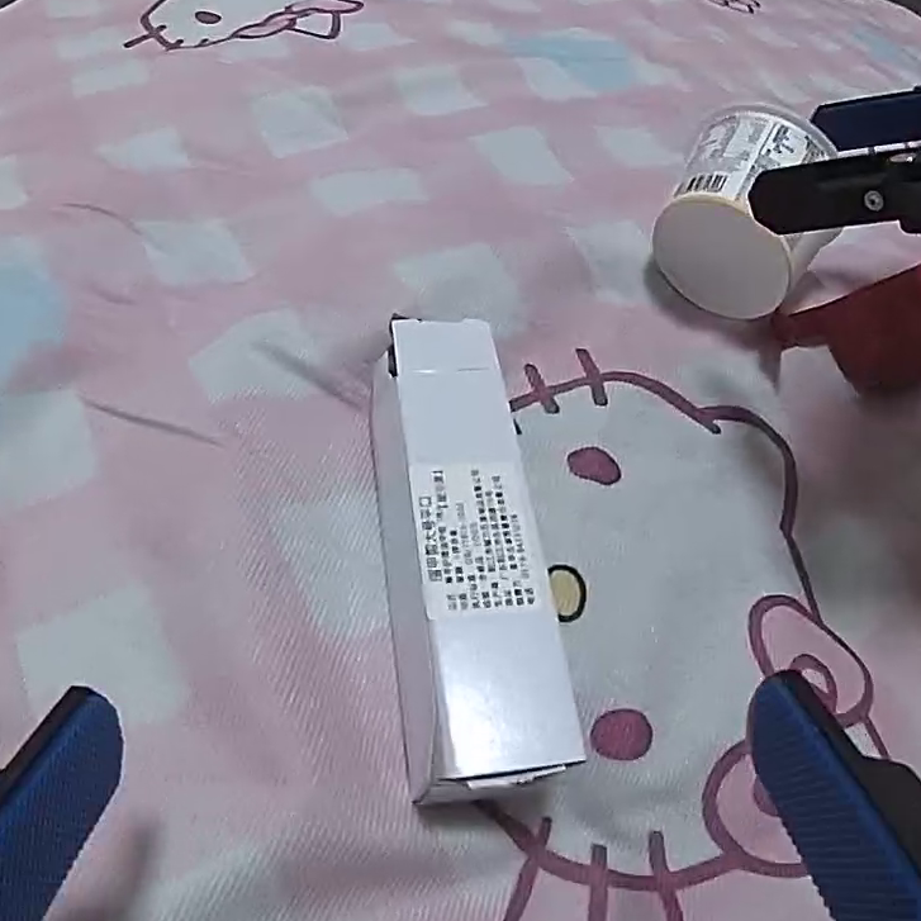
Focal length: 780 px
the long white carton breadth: 4 centimeters
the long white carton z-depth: 15 centimeters
